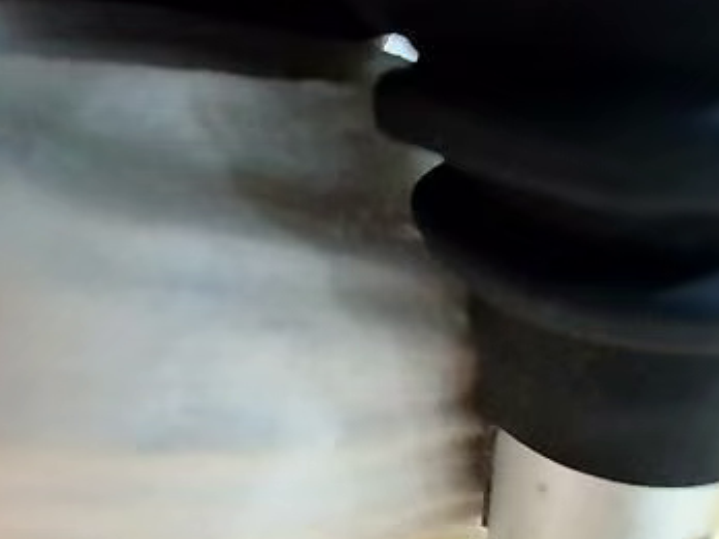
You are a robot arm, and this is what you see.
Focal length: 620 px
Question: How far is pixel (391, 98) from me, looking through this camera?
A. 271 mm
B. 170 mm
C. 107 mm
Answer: C.

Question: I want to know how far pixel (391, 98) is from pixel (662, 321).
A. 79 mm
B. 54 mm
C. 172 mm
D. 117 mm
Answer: B.

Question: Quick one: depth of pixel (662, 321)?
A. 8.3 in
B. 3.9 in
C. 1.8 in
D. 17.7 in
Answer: B.

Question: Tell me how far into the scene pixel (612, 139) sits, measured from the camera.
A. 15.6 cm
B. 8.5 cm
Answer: B.

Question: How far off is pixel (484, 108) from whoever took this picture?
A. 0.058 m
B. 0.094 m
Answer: B.

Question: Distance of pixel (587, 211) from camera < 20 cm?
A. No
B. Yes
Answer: B.

